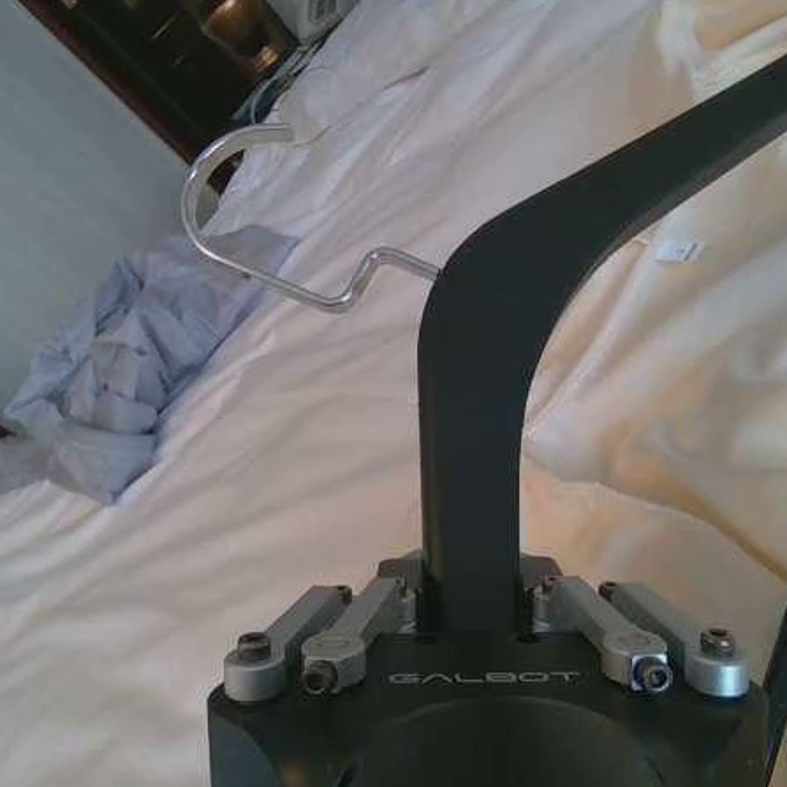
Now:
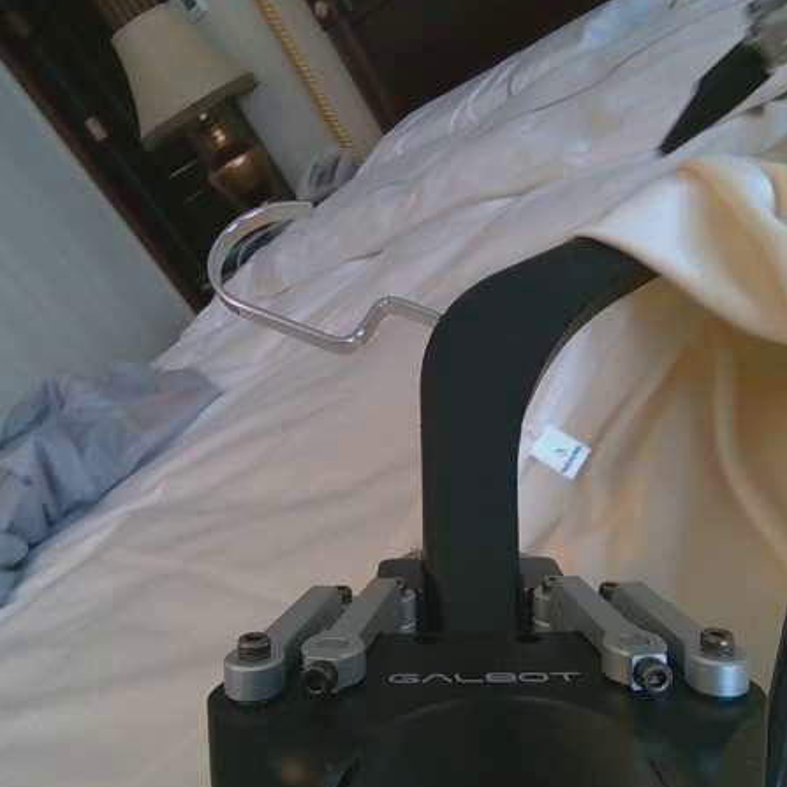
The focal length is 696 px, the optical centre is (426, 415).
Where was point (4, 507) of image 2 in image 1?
[127, 378]
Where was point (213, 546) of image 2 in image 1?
[358, 370]
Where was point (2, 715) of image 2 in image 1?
[205, 542]
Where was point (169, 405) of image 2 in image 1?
[249, 261]
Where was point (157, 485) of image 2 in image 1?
[266, 334]
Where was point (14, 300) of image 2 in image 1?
[31, 200]
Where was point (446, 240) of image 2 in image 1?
[503, 38]
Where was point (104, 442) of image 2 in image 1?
[197, 306]
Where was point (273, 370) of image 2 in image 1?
[346, 209]
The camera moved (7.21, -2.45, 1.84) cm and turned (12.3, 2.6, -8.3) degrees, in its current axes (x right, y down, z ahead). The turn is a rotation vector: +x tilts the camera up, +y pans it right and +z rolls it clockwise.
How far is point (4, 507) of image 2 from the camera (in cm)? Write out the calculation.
Match in image 1: (127, 378)
Lens distortion: small
Corrected for the turn = (127, 378) rotated by (-12.3, -2.6, 8.3) degrees = (85, 482)
Parallax in x = 85 - 4 = 81 px
Pixels from centre = 85 - 426 = -341 px
Depth = (focal length × move right - pixels from centre × move ahead) / parallax = (696 × 7.21 - (-341) × 1.84) / 81 = (5018.16 - (-627.44)) / 81 = 5645.6 / 81 = 69.7 cm
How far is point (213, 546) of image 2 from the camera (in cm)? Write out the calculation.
Match in image 1: (358, 370)
Lens distortion: small
Corrected for the turn = (358, 370) rotated by (-12.3, -2.6, 8.3) degrees = (322, 508)
Parallax in x = 322 - 213 = 109 px
Pixels from centre = 322 - 426 = -104 px
Depth = (focal length × move right - pixels from centre × move ahead) / parallax = (696 × 7.21 - (-104) × 1.84) / 109 = (5018.16 - (-191.36)) / 109 = 5209.52 / 109 = 47.8 cm
